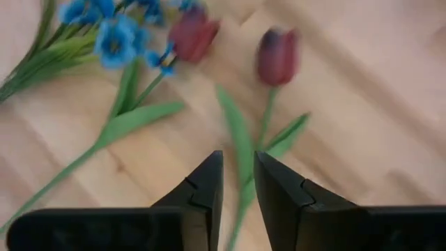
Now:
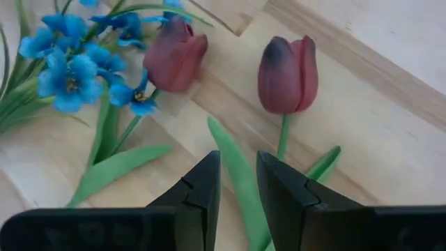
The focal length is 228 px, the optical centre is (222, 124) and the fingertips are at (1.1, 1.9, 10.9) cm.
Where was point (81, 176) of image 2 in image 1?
[103, 127]
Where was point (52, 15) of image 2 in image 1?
out of view
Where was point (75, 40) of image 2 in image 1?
[108, 11]
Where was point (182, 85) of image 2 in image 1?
[198, 57]
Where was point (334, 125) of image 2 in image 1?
[306, 97]
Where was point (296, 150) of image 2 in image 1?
[277, 114]
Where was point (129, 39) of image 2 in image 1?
[153, 16]
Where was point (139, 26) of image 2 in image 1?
[163, 6]
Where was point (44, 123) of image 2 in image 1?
[69, 80]
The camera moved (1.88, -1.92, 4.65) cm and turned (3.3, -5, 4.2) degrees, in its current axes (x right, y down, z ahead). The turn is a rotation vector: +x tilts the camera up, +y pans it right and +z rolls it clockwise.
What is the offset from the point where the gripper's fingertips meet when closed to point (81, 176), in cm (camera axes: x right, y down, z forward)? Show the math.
In image 1: (103, 127)
Lens distortion: small
Corrected for the turn = (103, 127) rotated by (-3.3, 5, -4.2) degrees = (128, 147)
Parallax in x = 128 - 81 = 47 px
Pixels from centre = 128 - 222 = -94 px
Depth = (focal length × move right - pixels from centre × move ahead) / parallax = (228 × 1.88 - (-94) × 4.65) / 47 = (428.64 - (-437.1)) / 47 = 865.74 / 47 = 18.4 cm
Right of the camera ≈ -11.5 cm
Down from the camera ≈ 4.3 cm
From the fingertips = (right, down, depth) - fingertips = (-11.5, 4.3, 18.4) - (1.1, 1.9, 10.9) = (-12.6, 2.4, 7.5) cm
Would closing now pinch that exact spot? no
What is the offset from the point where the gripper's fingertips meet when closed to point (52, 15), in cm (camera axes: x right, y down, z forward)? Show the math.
In image 1: out of view, so can't triangulate
Estimated depth ≈ 17.0 cm
Right of the camera = (x - centre x) × depth / focal length = (52 - 222) × 17.0 / 228 = -12.7 cm
Down from the camera = (y - centre y) × depth / focal length = (15 - 124) × 17.0 / 228 = -8.1 cm
From the fingertips = (right, down, depth) - fingertips = (-12.7, -8.1, 17.0) - (1.1, 1.9, 10.9) = (-13.8, -10.0, 6.1) cm
Would closing now pinch that exact spot? no
